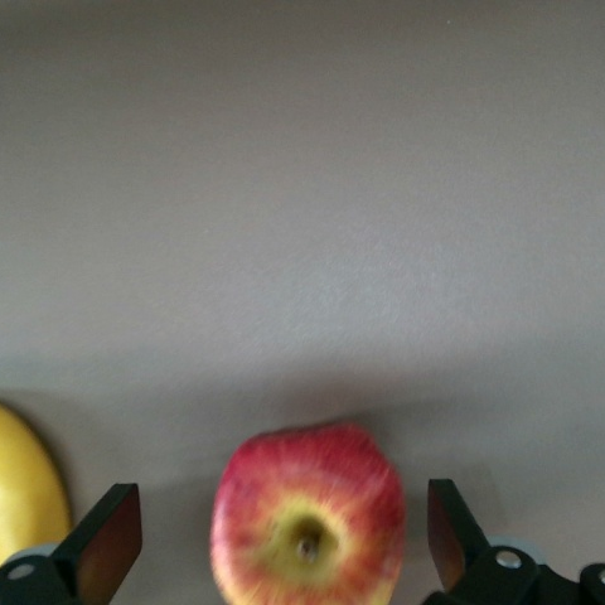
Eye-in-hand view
The distance separating the apple from the fingertips is 1 cm.
